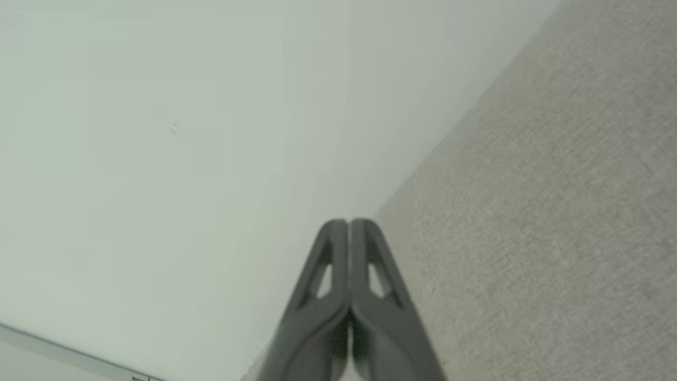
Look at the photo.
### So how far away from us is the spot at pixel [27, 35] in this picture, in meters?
0.648 meters

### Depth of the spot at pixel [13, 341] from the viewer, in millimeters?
1039 millimeters

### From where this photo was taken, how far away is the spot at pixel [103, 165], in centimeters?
75.4 centimeters

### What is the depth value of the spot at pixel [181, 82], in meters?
0.667 meters

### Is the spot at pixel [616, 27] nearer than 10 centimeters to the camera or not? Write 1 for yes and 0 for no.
0

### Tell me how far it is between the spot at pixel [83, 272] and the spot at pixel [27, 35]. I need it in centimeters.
43.3 centimeters

